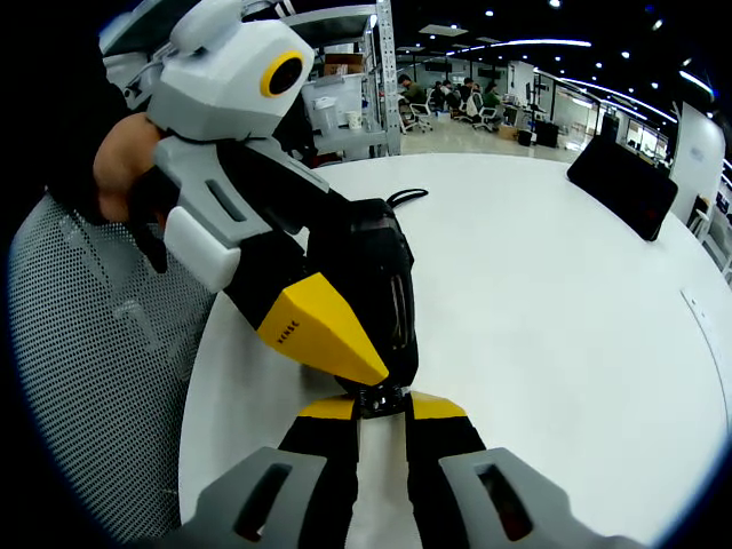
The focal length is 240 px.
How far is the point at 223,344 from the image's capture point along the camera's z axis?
0.524ft

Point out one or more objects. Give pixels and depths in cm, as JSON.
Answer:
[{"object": "black bag", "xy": [378, 269], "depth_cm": 9.6}]

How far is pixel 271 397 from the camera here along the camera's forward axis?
0.130 meters

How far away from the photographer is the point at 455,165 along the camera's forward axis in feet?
1.227

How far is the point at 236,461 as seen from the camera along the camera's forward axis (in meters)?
0.097

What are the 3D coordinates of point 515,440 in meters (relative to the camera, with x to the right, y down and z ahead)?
(0.077, 0.088, 0.095)

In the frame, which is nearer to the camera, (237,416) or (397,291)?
(397,291)

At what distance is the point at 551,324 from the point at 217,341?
25.9cm

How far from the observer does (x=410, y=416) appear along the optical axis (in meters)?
0.087

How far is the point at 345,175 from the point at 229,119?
311 mm

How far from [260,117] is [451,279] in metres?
0.173

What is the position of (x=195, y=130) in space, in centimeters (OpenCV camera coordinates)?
(-8.0, -6.7, 6.9)

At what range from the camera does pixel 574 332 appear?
0.441ft

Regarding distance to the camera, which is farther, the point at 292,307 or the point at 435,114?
the point at 435,114

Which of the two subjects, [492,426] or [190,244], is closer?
[190,244]

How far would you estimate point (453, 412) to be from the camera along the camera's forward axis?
0.278ft

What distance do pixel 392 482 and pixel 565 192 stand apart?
458 millimetres

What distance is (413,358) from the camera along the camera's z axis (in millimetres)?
110
